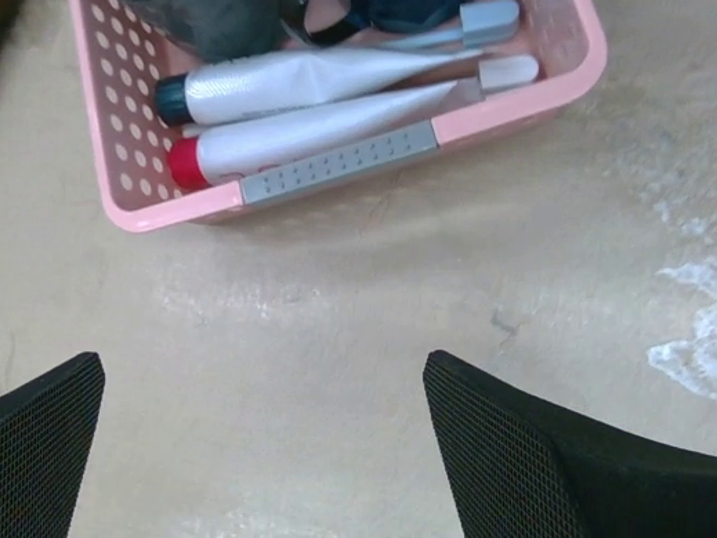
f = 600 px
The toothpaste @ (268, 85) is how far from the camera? 29.7 centimeters, roughly.
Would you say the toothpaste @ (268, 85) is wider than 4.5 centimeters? No.
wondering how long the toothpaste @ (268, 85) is I'd guess 14.0 centimeters.
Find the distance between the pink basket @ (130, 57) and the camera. Roughly 31.7 centimeters from the viewpoint.
